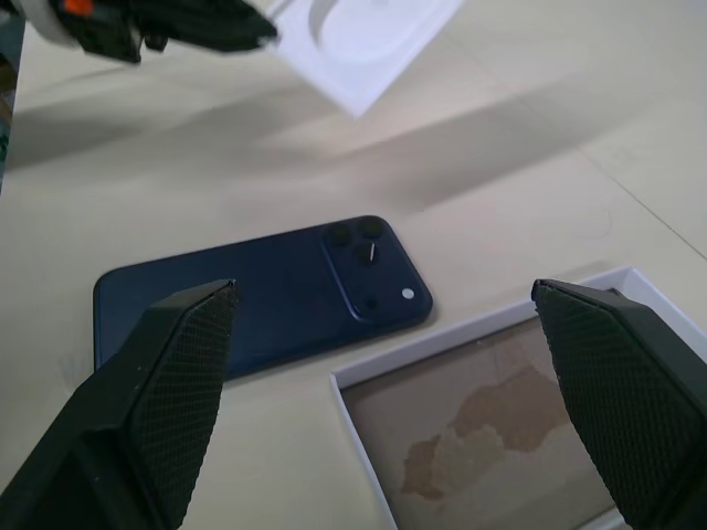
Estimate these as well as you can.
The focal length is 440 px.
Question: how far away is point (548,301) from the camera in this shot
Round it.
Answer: About 10 cm

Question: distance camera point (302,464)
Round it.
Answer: About 17 cm

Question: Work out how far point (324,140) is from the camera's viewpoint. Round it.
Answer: About 31 cm

